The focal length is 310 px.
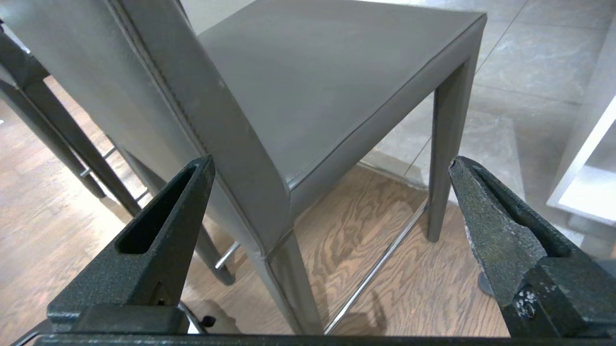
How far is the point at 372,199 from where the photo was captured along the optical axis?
0.89m

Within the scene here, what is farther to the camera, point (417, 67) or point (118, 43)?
point (417, 67)

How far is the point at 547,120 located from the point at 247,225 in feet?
3.66

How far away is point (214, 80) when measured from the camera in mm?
164

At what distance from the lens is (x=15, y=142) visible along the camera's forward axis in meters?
1.57

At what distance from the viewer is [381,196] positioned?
0.89 meters

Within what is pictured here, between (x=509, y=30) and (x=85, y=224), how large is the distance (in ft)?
6.24

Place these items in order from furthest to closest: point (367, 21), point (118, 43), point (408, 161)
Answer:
point (408, 161) → point (367, 21) → point (118, 43)

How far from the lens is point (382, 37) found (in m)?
0.37

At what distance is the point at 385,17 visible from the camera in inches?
16.02

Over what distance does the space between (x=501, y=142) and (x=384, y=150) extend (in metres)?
0.35

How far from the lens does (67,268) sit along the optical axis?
0.95m

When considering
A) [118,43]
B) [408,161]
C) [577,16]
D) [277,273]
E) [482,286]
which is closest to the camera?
[118,43]

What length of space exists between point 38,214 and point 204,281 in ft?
2.70

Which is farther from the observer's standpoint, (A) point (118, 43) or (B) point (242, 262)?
(B) point (242, 262)

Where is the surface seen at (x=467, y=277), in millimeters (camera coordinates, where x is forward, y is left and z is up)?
(704, -356, -228)

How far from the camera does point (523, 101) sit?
104.9 centimetres

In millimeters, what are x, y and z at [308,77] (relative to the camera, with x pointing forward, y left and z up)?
(339, 4, 110)

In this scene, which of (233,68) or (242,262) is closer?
(233,68)

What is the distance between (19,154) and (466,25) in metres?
1.96

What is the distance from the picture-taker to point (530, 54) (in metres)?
1.23

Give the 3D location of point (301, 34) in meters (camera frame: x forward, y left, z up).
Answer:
(0.410, 0.014, 0.192)

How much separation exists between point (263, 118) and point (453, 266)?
62.7cm
